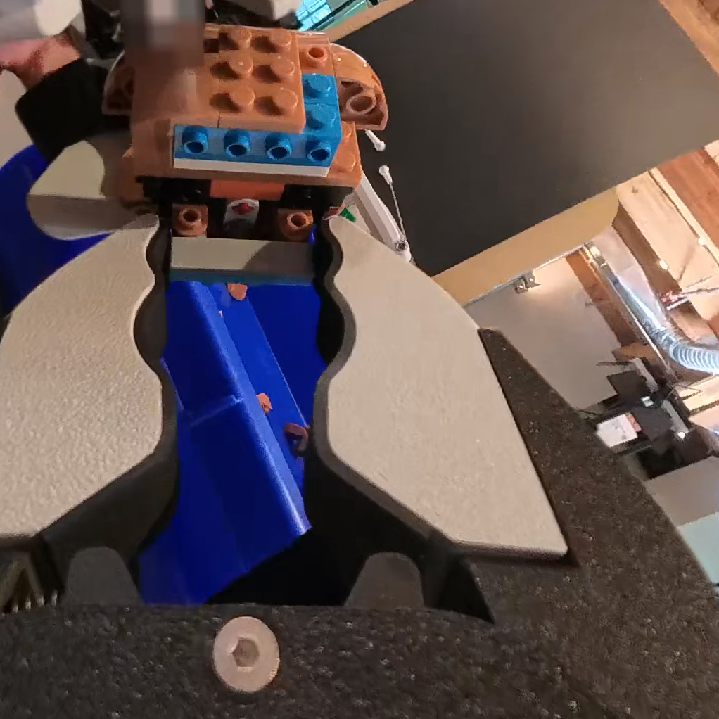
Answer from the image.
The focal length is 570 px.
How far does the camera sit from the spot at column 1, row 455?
3in.
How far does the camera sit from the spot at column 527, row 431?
3in.
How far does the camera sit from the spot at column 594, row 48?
25in.
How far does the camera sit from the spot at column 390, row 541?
3in.
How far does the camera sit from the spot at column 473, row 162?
24in.
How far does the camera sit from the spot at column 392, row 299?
4in.
